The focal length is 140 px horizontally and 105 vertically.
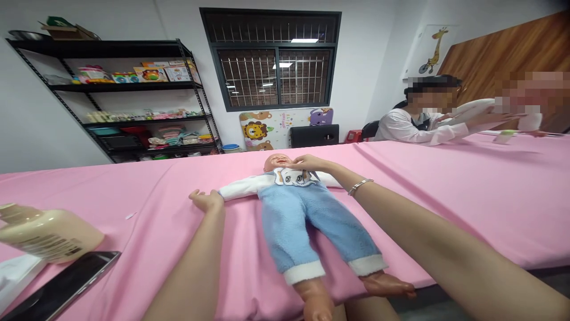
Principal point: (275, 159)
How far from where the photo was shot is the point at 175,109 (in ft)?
6.766

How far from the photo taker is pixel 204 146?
2212 millimetres

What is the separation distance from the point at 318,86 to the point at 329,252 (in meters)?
2.857

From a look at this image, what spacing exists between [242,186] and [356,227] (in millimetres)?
301

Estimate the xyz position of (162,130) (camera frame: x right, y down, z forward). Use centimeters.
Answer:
(-175.3, -60.3, 220.3)

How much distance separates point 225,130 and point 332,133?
5.949ft

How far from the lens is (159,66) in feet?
5.223

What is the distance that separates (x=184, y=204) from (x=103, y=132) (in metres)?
2.593

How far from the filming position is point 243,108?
7.635 feet

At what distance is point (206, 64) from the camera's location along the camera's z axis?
6.127ft

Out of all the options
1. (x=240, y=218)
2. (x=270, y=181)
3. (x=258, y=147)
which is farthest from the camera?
(x=258, y=147)

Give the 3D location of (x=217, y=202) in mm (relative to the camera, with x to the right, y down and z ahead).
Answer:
(-140, 136, 345)

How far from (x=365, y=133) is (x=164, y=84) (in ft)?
7.822

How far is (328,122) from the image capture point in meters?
2.543

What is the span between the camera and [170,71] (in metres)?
1.574

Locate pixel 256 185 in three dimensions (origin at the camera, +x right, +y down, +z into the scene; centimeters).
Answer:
(-5.6, 9.7, 41.5)

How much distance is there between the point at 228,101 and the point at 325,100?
156.4cm

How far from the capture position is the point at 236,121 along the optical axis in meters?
2.201

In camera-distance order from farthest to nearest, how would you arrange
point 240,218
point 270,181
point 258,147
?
point 258,147, point 270,181, point 240,218

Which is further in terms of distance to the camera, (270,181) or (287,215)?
(270,181)

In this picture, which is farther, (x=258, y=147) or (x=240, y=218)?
(x=258, y=147)

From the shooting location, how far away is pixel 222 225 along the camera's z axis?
0.299m
